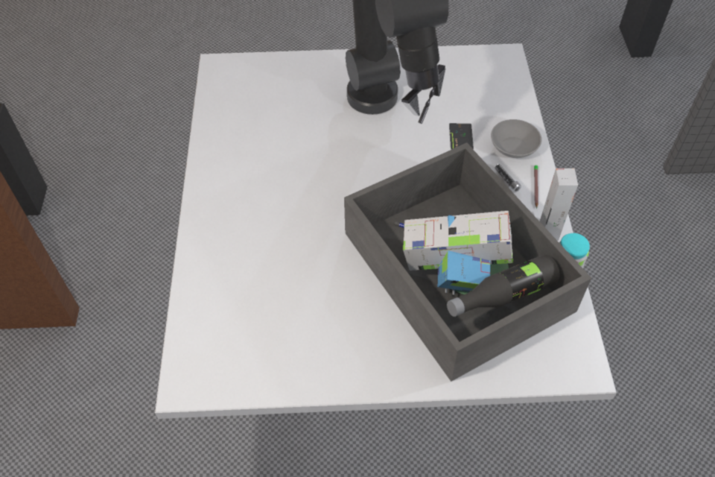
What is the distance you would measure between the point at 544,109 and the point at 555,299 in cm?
180.7

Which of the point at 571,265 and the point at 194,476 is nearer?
the point at 571,265

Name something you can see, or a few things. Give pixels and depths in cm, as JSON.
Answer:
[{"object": "box", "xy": [558, 200], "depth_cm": 147.4}, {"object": "bowl", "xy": [515, 138], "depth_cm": 175.4}]

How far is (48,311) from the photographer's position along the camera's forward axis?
234.0 cm

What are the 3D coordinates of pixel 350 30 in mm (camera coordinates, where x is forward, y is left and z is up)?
(3320, 31, 925)

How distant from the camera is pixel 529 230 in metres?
1.48

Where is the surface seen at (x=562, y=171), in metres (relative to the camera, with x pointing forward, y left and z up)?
(1.457, -0.400, 0.131)

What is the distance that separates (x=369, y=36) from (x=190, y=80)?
1.64 meters

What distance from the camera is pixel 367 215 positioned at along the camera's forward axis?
156.5cm

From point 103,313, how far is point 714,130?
2.18 metres

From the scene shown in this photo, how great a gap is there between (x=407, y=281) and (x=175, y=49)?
2.26 meters

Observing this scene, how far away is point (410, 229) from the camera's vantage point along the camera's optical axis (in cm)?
146.1

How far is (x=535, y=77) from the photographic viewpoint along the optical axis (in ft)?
10.26

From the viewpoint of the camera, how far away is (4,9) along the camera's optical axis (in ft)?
11.24

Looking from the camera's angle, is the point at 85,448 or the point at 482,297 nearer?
the point at 482,297

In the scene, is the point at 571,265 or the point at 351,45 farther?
the point at 351,45

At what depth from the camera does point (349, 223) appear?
1.54 meters

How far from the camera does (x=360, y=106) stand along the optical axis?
179.3cm
